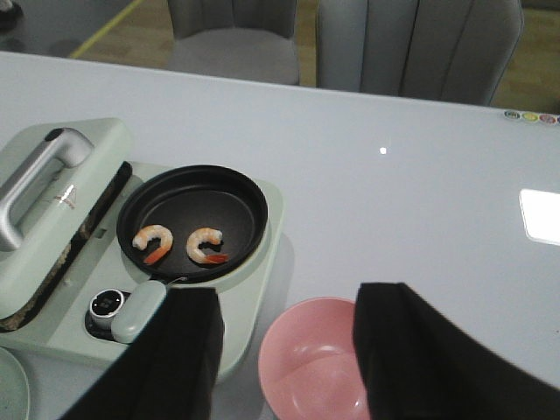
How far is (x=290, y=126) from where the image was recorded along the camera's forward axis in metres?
0.72

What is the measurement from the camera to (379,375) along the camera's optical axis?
8.3 cm

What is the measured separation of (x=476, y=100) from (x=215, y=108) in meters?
0.70

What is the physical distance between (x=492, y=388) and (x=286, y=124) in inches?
26.78

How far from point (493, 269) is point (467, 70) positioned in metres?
0.73

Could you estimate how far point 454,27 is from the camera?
1.08m

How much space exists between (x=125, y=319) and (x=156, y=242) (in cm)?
12.7

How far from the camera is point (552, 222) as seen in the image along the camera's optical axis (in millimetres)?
568

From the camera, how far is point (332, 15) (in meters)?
1.08

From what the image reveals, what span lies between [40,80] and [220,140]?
40.9cm

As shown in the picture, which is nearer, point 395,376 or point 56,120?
point 395,376

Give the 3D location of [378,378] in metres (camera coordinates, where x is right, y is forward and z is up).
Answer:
(0.019, 0.084, -0.035)

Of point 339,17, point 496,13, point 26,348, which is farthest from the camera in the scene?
point 339,17

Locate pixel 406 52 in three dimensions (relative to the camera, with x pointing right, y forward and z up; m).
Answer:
(0.351, 1.180, 0.400)

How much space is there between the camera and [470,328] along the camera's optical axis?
46.3 centimetres

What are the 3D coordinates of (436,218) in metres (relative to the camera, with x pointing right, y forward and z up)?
(0.211, 0.576, -0.024)

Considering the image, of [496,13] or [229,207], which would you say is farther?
[496,13]

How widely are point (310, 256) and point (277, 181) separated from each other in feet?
0.47

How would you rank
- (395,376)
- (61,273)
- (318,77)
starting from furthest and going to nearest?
(318,77)
(61,273)
(395,376)

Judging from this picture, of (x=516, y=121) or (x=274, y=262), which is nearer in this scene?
(x=274, y=262)

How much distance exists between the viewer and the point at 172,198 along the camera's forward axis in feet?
1.72

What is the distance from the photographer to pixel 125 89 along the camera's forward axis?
0.81 m

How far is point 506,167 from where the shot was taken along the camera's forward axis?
64.7 cm
